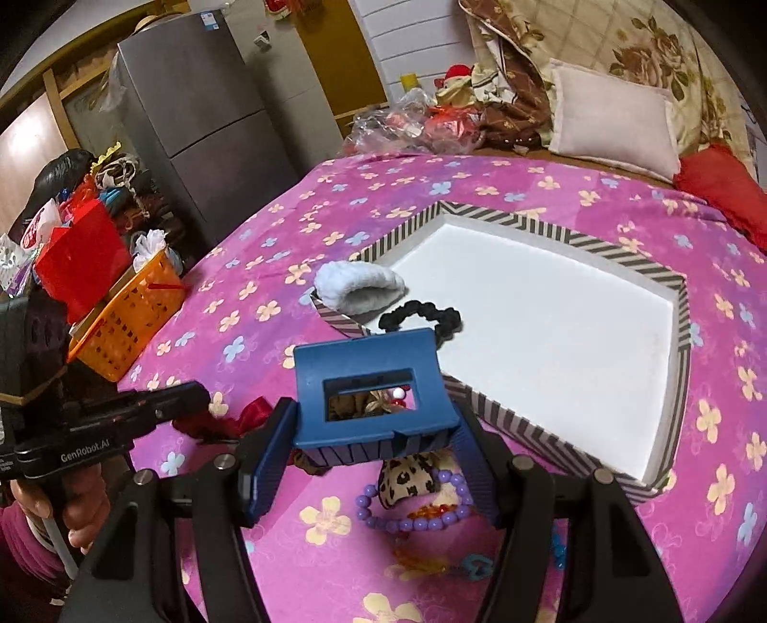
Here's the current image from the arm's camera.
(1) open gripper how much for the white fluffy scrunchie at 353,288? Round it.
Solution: 5 centimetres
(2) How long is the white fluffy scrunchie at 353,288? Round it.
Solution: 9 centimetres
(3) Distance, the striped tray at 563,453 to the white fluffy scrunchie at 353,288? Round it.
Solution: 21 centimetres
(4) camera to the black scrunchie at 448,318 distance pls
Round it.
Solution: 24 centimetres
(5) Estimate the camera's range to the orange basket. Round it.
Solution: 43 centimetres
